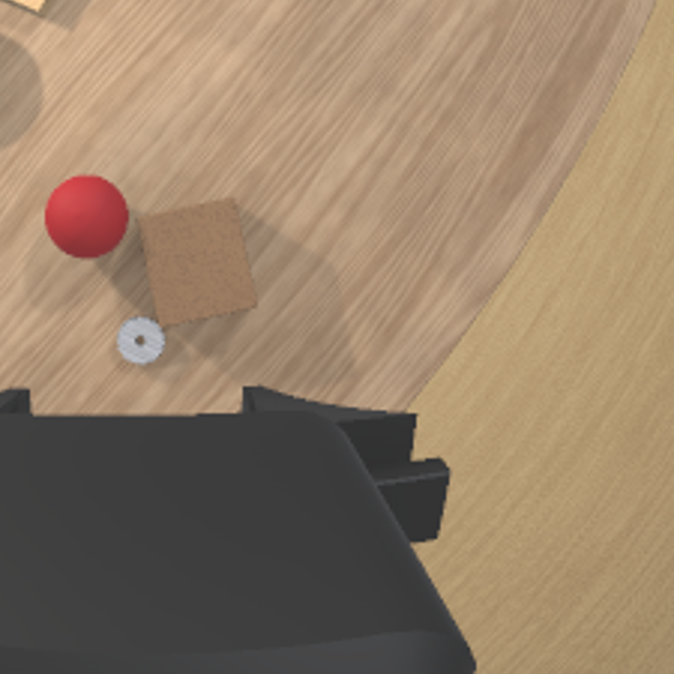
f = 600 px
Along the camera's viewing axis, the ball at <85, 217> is 33.6 cm out.
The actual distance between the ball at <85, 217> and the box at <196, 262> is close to 7.7 cm.
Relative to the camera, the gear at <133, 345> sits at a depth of 39.7 cm.
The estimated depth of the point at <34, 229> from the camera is 38.0 cm.
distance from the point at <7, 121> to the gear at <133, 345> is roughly 19.1 cm
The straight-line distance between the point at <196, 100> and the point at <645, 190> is 131.3 cm.
